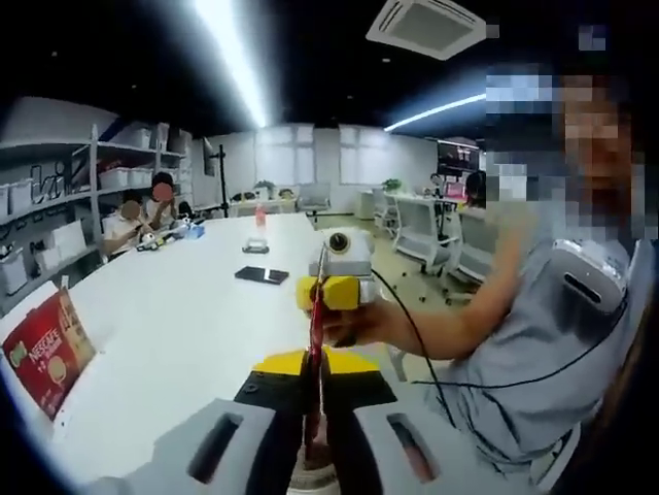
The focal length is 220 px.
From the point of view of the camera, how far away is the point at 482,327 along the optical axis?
29.6cm

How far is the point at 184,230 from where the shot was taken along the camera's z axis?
1174 mm

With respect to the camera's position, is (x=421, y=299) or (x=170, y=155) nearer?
(x=421, y=299)

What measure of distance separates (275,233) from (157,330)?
0.863m

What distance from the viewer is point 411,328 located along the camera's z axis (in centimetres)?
28.5

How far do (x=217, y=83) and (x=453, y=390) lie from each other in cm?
376.7

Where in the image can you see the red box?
[46,351]

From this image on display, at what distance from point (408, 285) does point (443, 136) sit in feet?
15.910

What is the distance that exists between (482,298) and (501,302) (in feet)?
0.141

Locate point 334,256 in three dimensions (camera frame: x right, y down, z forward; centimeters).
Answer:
(1.4, 0.8, 26.0)

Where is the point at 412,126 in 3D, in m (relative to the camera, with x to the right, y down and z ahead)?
(2.340, -3.194, 4.631)

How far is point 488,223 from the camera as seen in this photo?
121.0cm

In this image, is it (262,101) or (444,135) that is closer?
(262,101)

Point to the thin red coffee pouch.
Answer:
[315,351]

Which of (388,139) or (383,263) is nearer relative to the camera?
(383,263)

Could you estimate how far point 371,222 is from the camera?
4.855 meters

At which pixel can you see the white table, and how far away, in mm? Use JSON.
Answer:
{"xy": [175, 320], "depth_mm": 414}

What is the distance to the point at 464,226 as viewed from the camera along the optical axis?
148.5 cm

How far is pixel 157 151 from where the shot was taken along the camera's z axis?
244.1cm

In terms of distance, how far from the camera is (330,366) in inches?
3.51
